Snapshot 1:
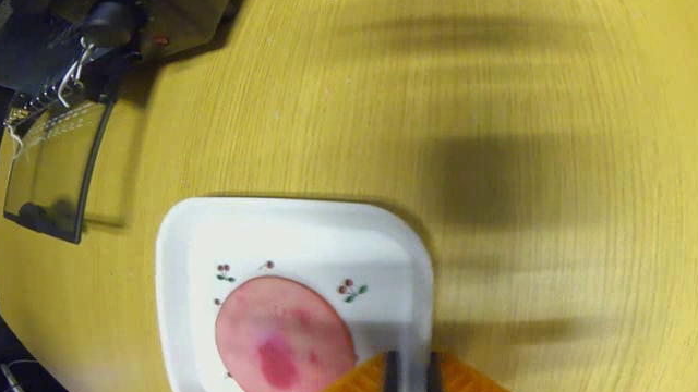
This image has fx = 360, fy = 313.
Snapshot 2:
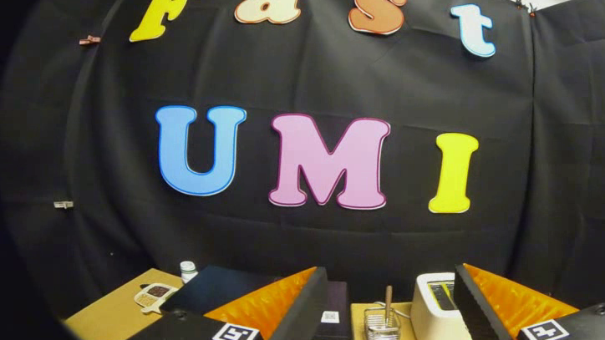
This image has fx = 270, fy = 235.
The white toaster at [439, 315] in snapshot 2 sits four hundred thirteen millimetres from the camera.
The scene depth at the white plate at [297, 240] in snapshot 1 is one hundred seventy-three millimetres.
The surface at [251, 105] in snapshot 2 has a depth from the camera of eight hundred thirty-eight millimetres.
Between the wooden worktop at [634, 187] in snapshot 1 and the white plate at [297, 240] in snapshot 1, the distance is one hundred fifty-nine millimetres.
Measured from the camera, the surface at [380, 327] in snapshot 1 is one hundred fifty-three millimetres away.
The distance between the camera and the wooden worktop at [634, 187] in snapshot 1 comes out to one hundred seventeen millimetres.
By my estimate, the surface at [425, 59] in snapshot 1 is one hundred sixty-one millimetres from the camera.
